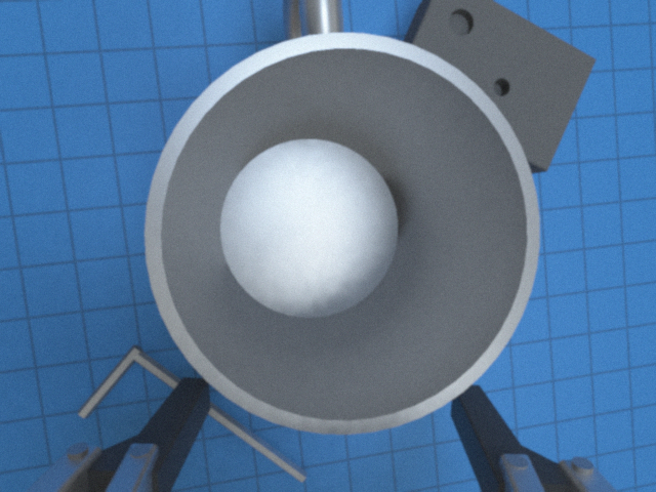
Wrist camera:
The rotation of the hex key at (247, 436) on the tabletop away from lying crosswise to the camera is 40 deg.
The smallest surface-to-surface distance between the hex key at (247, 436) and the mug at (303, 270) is 37 mm.
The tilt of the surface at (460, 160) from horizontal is 87 deg.
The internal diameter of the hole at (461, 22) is 9 mm.
